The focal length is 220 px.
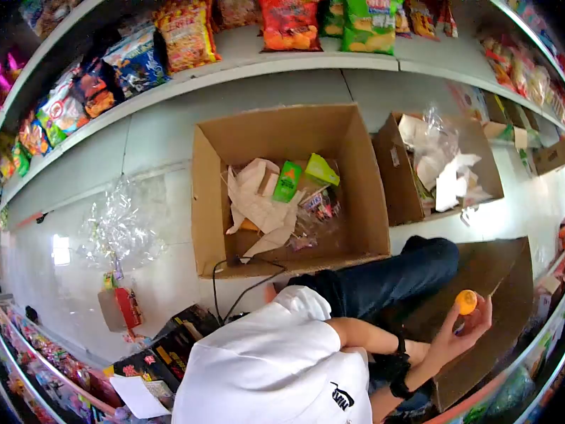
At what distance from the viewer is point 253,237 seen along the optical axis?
2.934 ft

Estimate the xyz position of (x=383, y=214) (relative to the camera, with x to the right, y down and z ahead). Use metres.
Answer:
(0.262, 0.005, 0.522)

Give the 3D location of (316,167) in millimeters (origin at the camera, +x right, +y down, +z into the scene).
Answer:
(143, -189, 895)

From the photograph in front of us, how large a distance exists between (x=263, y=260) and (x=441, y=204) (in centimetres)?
71.5

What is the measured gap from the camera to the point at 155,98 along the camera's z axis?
1.609ft

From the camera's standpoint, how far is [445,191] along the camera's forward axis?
56.7cm

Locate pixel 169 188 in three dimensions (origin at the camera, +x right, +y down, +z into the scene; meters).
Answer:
(-0.602, -0.127, 1.040)

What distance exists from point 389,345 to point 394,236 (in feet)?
2.153

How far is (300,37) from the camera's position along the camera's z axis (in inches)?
15.73

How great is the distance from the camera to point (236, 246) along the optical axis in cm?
88.4

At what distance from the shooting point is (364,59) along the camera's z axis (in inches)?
17.82

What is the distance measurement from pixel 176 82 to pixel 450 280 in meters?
0.912

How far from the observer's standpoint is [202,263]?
540 millimetres

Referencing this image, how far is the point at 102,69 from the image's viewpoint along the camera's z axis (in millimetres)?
344

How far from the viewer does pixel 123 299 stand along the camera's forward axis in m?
0.836
